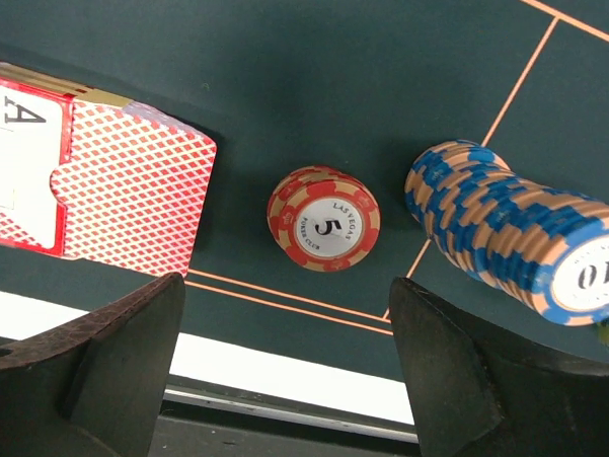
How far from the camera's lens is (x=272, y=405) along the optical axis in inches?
9.86

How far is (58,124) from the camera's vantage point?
133mm

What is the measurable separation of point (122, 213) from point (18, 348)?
8.3cm

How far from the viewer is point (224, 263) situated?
188mm

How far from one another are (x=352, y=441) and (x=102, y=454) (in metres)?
0.22

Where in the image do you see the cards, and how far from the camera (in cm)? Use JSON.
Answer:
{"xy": [104, 187], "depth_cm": 14.7}

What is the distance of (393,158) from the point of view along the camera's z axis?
169 millimetres

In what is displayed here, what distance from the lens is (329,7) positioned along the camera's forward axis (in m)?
0.14

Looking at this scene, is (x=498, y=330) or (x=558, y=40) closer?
(x=498, y=330)

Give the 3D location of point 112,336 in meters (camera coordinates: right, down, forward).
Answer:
(-0.043, 0.024, 0.087)

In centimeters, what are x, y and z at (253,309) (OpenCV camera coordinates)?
(-2.6, 4.1, 20.2)

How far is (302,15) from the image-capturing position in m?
0.14

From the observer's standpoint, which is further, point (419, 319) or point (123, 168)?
point (123, 168)

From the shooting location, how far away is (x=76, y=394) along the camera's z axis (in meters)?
0.07

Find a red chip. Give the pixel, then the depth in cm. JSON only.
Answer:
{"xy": [324, 218], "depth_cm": 15.4}

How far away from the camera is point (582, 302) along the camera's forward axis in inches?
4.94

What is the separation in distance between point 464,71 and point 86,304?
200 mm

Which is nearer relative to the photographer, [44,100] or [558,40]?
[44,100]

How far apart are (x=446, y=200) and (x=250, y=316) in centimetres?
11.2
